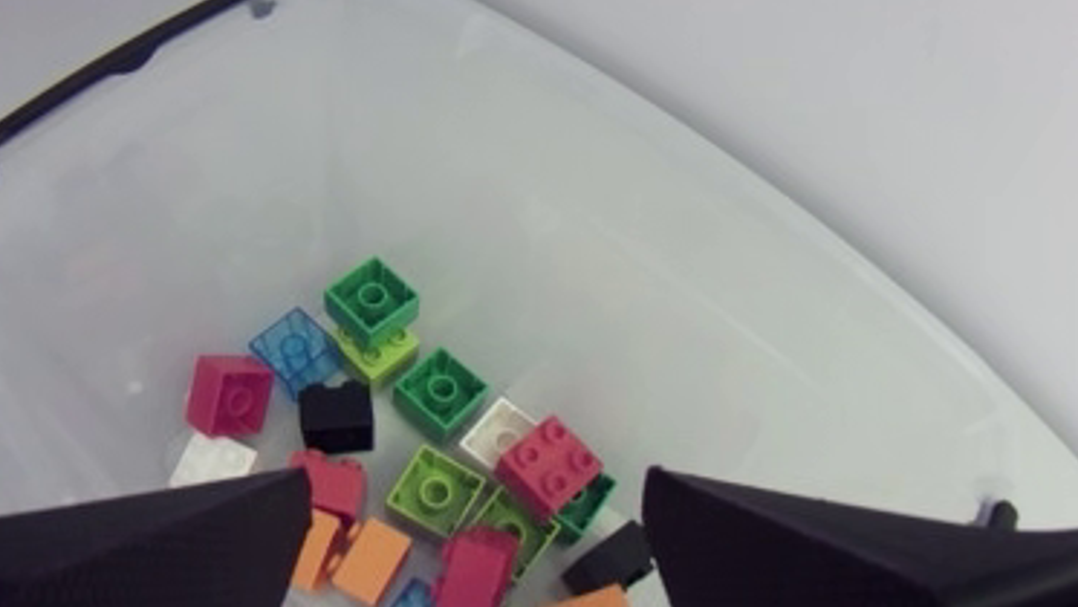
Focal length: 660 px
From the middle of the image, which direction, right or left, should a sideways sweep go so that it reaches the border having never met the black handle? right
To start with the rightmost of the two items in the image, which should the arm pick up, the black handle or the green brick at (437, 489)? the green brick
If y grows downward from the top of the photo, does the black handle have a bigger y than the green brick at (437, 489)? no
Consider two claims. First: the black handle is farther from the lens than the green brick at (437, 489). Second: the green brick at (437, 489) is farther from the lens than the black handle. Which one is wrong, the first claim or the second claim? the first claim
